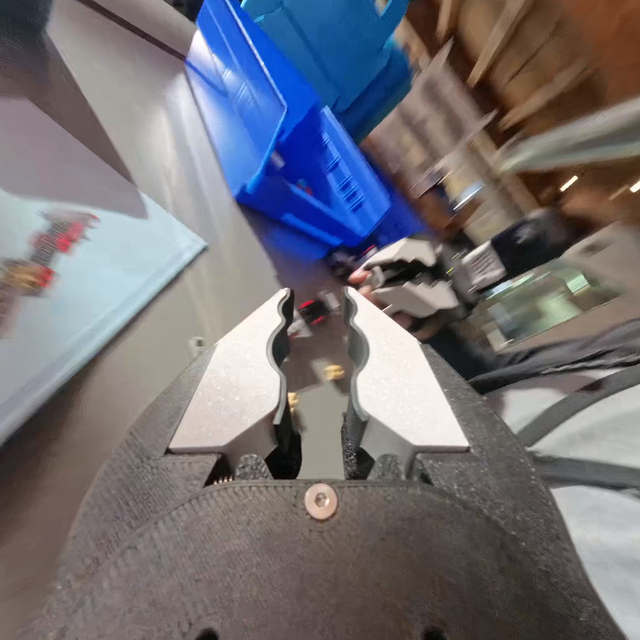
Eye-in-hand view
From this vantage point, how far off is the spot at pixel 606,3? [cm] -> 229.8 cm
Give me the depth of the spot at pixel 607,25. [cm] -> 234.8 cm
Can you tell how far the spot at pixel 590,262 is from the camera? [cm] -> 441.7 cm
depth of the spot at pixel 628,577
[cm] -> 13.9 cm
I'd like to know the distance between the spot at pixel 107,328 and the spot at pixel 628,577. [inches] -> 11.6 in
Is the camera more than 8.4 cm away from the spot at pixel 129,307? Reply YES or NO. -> YES
